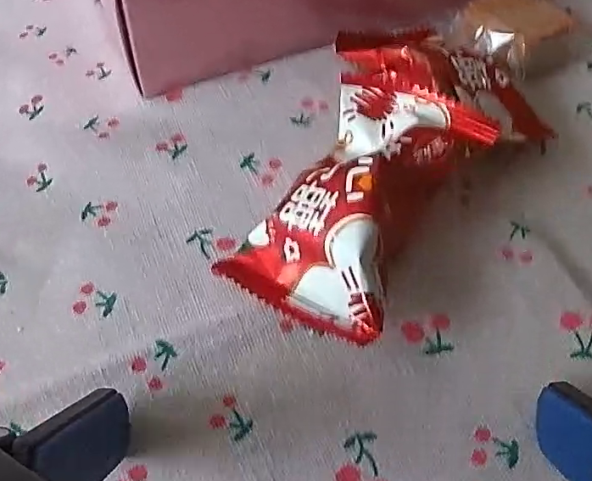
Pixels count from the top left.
<question>Camera-to-point at <122, 168> range?</question>
<answer>Around 20.5cm</answer>
<question>Can you tell me whether the point at <214, 328> or the point at <271, 198> is closer to the camera?</question>
<answer>The point at <214, 328></answer>
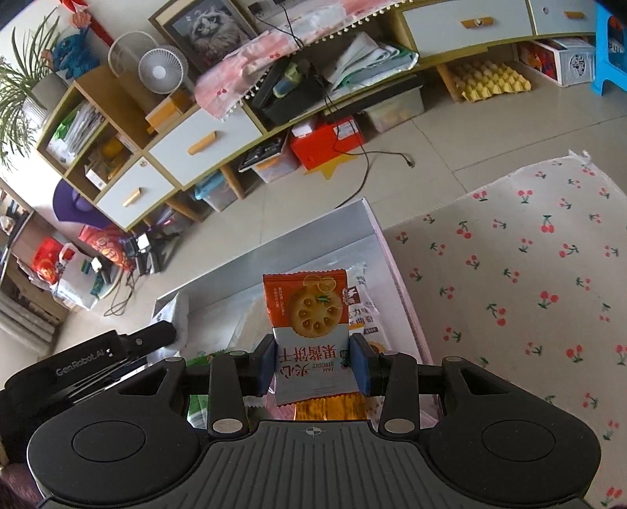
<question>Camera-to-point at <417, 53> range?</question>
<answer>Around 63.5cm</answer>
<question>Can you tell me whether the point at <397, 407> or the point at <170, 277> is closer to the camera?</question>
<answer>The point at <397, 407></answer>
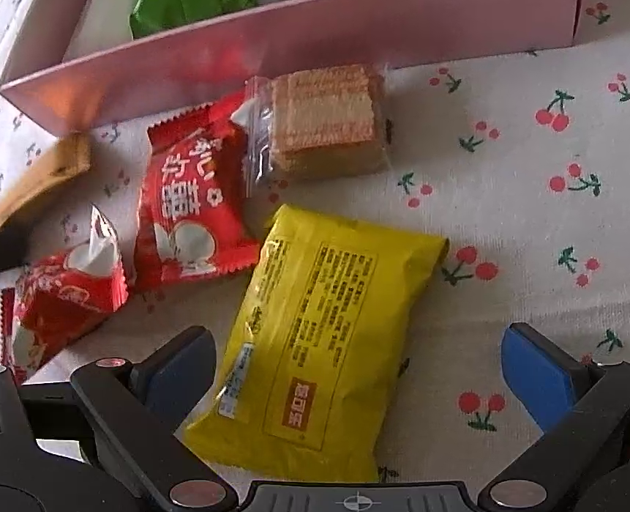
<question>Camera-to-point at <330, 32> range?</question>
<answer>Around 18.7cm</answer>
<question>Can you tell me whether the point at <509, 257> or the point at <262, 212> is closer to the camera?</question>
<answer>The point at <509, 257></answer>
